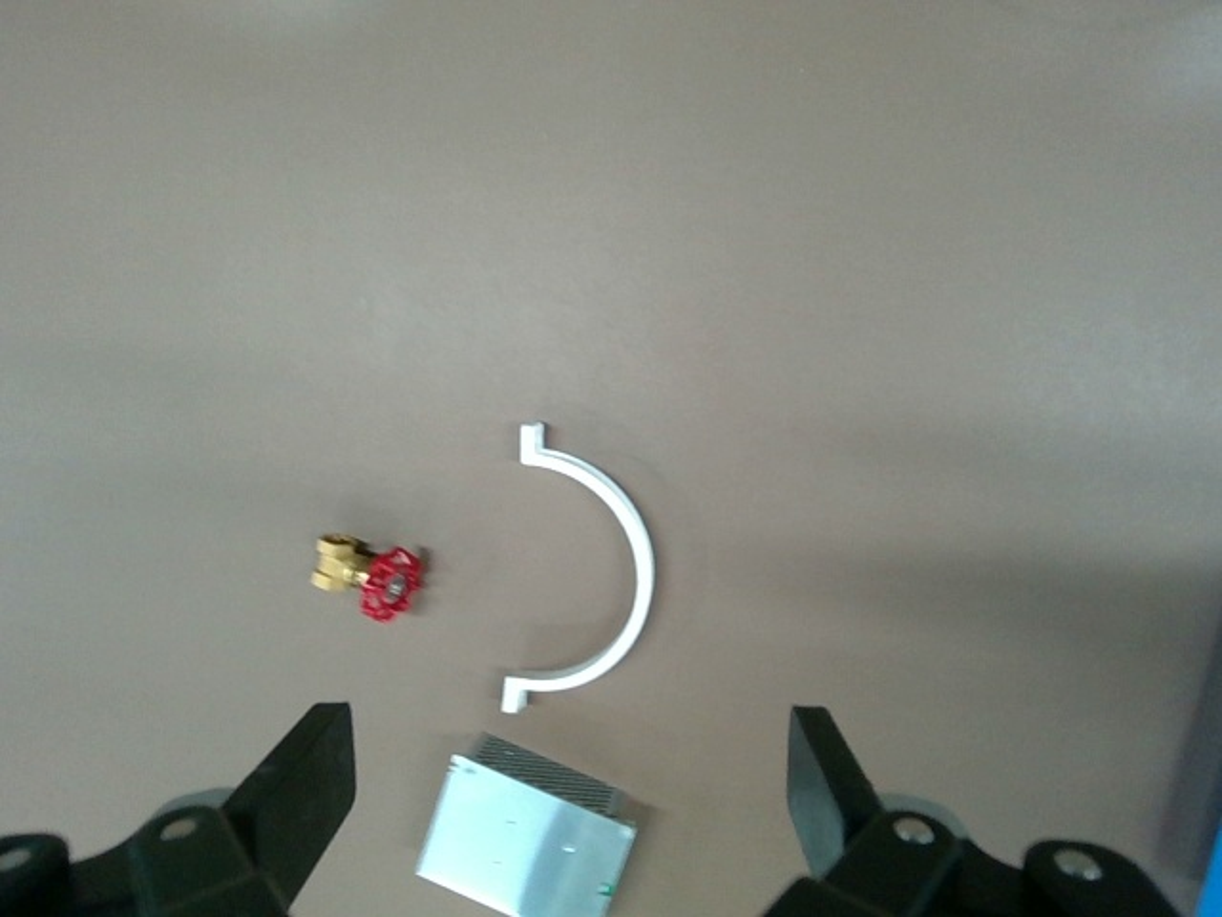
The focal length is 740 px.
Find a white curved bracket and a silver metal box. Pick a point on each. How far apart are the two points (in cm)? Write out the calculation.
White curved bracket: pixel (537, 457), depth ≈ 48.0 cm
Silver metal box: pixel (527, 835), depth ≈ 49.6 cm
Gap in the image plane ≈ 25.5 cm
Depth gap = 49.6 − 48.0 = 1.6 cm
Distance = √(gap in the image plane² + depth gap²) = √(25.5² + 1.6²) = 25.6 cm
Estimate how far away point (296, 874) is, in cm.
12.4
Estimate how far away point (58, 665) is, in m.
0.582
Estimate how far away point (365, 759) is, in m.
0.550
